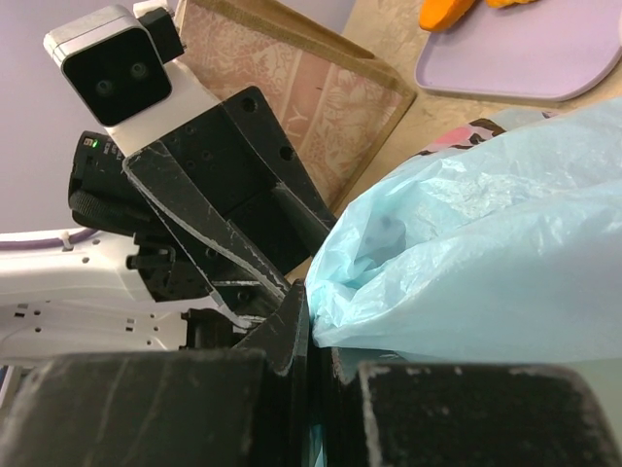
Question: How far into the scene is the point at (x=47, y=56), counting from the camera (inches)? No need to be exact.
Answer: 22 inches from the camera.

Question: Estimate how far the point at (x=397, y=285) lies from the point at (x=480, y=112) in the physical scene. Answer in inches. No need to be exact.
Answer: About 13 inches.

Question: between the point at (x=138, y=330) and the point at (x=397, y=285) which is further from camera
Answer: That's the point at (x=138, y=330).

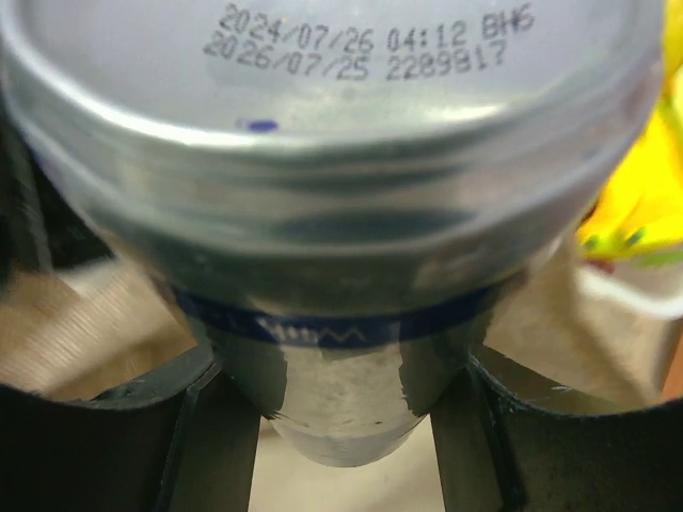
Question: How far into the scene is the point at (x=21, y=236), counting from the camera (inches)? No need to be exact.
Answer: 6 inches from the camera.

Question: Estimate how far the point at (x=21, y=236) lies from the point at (x=510, y=404) in the physical scene. Answer in inches. No need to be exact.
Answer: About 7 inches.

Question: between the point at (x=30, y=428) and the point at (x=266, y=466) which is further from camera
Answer: That's the point at (x=266, y=466).

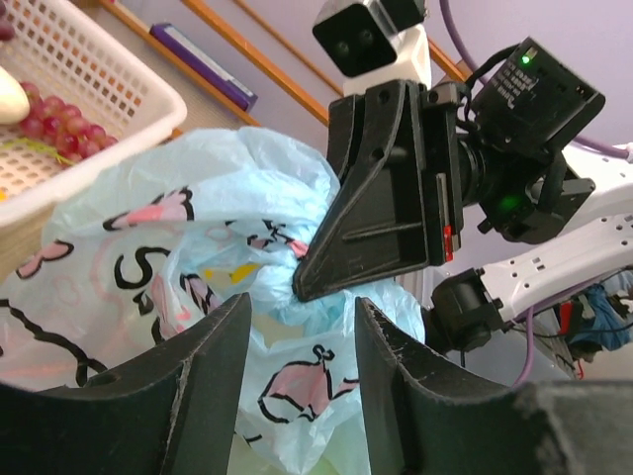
Question: How far into the scene is the point at (x=478, y=241), counting from the camera (inches)? No need to be exact.
Answer: 31 inches from the camera.

Question: Estimate how far the point at (x=307, y=159) lies from the point at (x=409, y=31) in the physical scene. Answer in inches. No need to be exact.
Answer: About 4 inches.

Question: between the point at (x=613, y=47) and the point at (x=409, y=31) which is further from camera
Answer: That's the point at (x=613, y=47).

